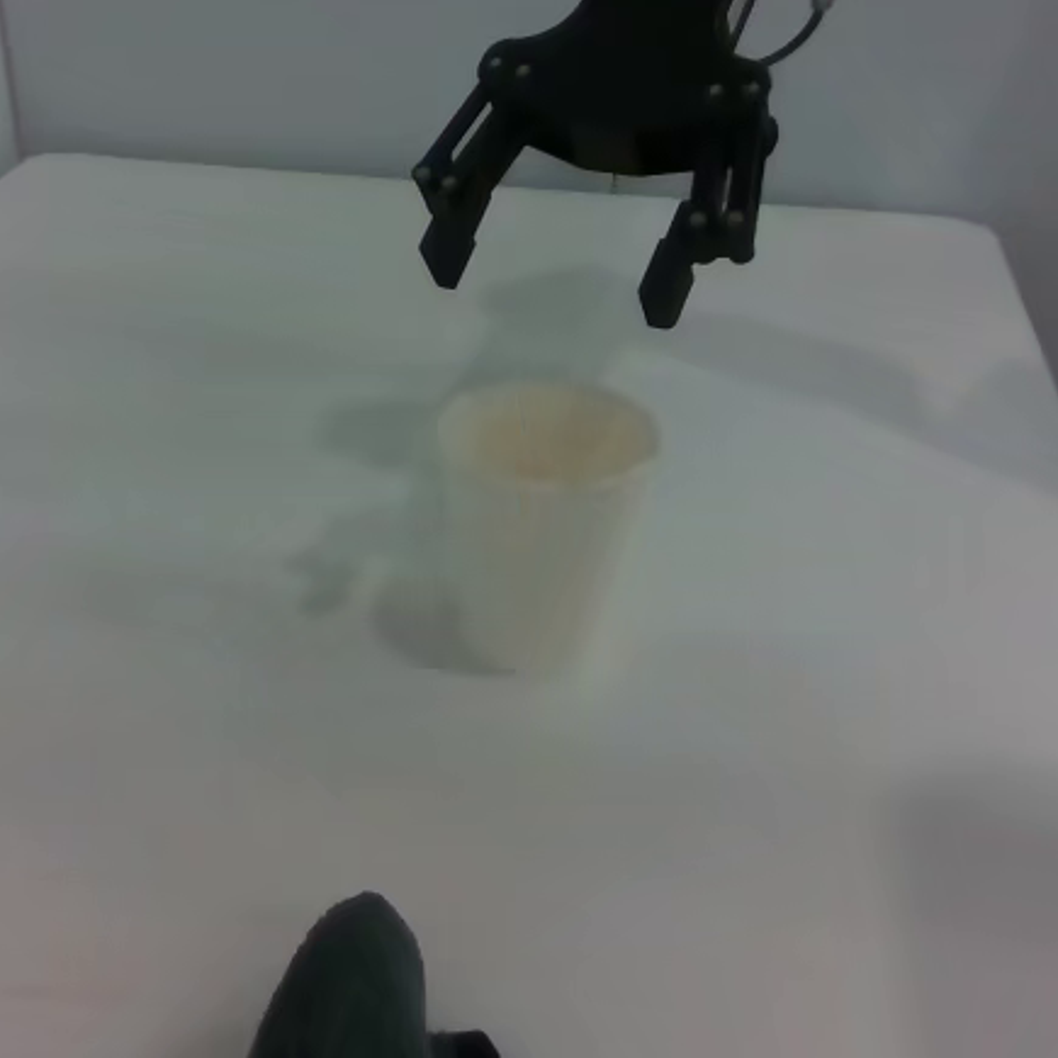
Edge to edge, the paper cup spans 5.7 cm.
The physical length of the paper cup comes to roughly 9.7 cm.
The paper cup sits 49.9 cm from the camera.
